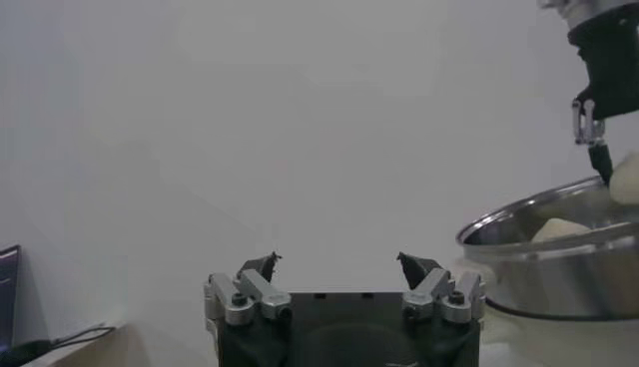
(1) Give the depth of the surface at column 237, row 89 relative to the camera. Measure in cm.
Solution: 70.9 centimetres
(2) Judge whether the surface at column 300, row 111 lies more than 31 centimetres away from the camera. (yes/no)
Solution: yes
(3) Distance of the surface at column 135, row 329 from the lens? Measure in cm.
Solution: 70.6 centimetres
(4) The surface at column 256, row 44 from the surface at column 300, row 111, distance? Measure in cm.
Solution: 17.5 centimetres
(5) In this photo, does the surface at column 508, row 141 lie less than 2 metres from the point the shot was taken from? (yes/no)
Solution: yes
